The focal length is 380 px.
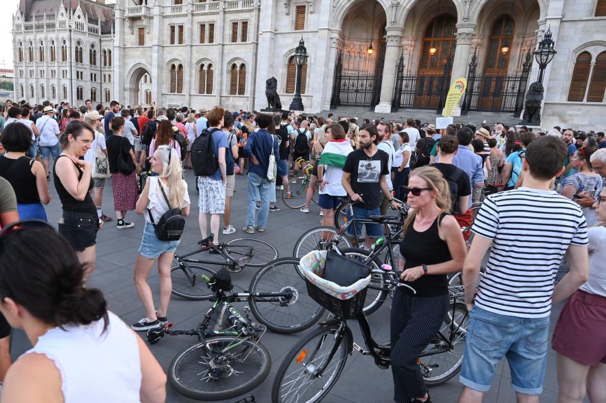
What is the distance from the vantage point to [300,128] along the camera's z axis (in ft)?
40.0

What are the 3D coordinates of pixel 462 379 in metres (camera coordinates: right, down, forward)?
(0.98, 1.10, 2.33)

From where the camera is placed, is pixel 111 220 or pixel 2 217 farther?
pixel 111 220

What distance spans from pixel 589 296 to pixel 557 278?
238cm

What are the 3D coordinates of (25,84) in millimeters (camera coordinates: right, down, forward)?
(-44092, -18660, 60219)

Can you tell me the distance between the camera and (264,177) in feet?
22.2

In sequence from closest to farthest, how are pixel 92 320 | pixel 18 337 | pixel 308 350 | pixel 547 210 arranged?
1. pixel 92 320
2. pixel 547 210
3. pixel 308 350
4. pixel 18 337

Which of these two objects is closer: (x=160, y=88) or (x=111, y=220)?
(x=111, y=220)

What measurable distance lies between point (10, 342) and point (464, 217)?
16.1 feet

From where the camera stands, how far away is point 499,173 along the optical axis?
28.8 ft

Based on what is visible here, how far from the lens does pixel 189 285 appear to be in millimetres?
4637

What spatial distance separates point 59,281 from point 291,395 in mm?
2095

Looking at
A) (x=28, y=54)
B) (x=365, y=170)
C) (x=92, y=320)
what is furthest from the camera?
(x=28, y=54)

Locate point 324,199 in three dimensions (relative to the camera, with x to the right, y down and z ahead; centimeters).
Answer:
(33, -3, 596)

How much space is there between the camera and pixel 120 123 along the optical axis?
652 centimetres

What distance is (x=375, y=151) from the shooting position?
17.0 feet

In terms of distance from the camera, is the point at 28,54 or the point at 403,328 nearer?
the point at 403,328

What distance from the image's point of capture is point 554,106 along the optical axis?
20.3 m

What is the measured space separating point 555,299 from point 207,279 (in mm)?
2497

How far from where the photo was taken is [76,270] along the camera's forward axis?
114cm

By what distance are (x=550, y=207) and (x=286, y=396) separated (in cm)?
211

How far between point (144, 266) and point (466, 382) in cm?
278

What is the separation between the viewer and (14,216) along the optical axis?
2756mm
